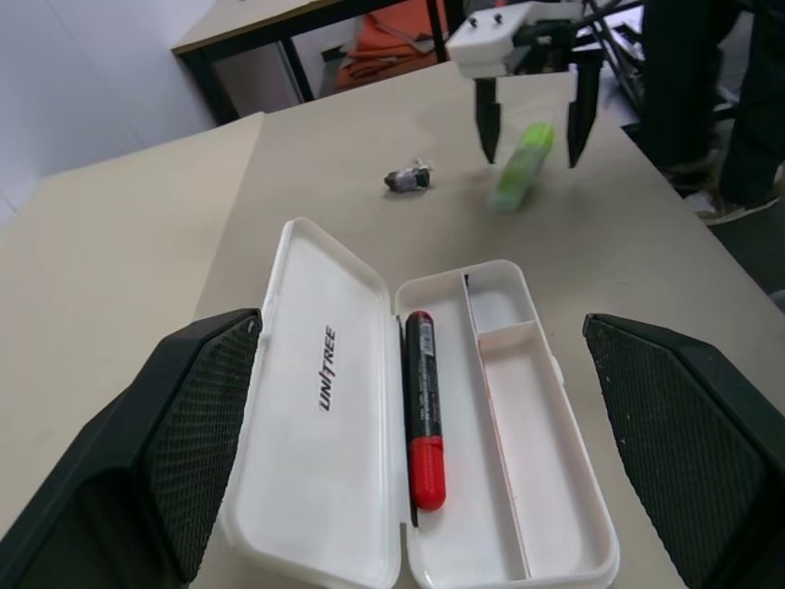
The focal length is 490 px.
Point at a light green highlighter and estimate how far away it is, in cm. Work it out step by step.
Location: (521, 171)
Endpoints: (509, 161), (538, 175)
Apparent span = √((538 - 509)² + (175 - 161)²) = 32 px
True span ≈ 2.7 cm
Depth = focal length · true span / apparent span = 490 · 2.7 / 32 = 41.3 cm
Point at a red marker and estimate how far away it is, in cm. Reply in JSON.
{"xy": [429, 487], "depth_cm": 22.5}
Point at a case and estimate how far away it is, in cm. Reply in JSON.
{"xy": [314, 508], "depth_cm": 18.3}
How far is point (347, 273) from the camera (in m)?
0.31
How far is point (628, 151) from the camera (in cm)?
39.8
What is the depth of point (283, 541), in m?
0.16
